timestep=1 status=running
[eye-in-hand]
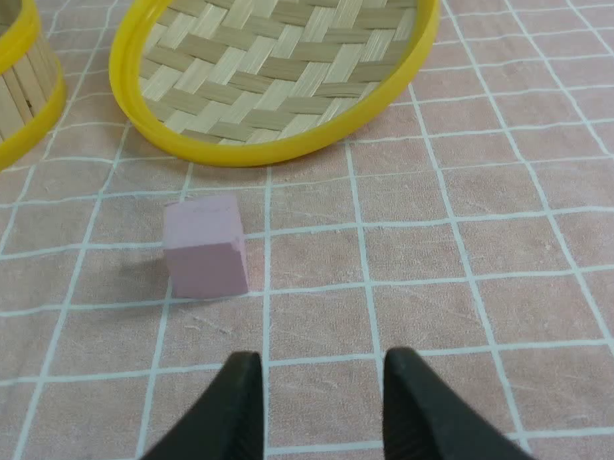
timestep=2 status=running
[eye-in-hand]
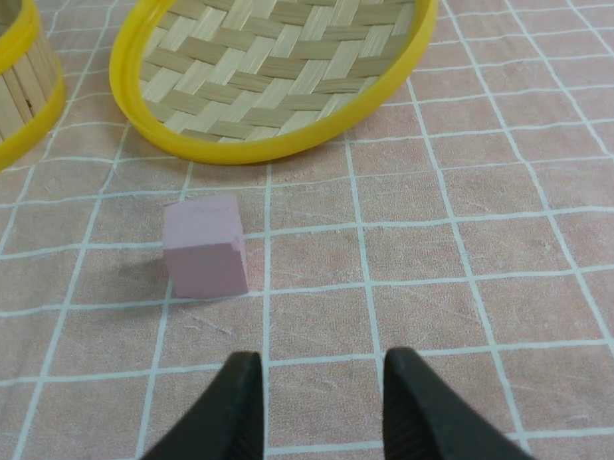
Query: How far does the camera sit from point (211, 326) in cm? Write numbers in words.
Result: Twenty-seven centimetres.
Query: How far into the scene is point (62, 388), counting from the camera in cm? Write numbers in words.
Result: Twenty-six centimetres.
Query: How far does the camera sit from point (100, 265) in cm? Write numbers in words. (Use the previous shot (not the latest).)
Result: Thirty-one centimetres.
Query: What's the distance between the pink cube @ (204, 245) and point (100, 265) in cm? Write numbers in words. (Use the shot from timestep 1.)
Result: Eight centimetres.
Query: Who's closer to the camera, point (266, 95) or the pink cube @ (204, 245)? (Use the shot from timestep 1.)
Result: The pink cube @ (204, 245).
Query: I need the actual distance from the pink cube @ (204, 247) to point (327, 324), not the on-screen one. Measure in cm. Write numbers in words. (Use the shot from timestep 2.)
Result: Six centimetres.
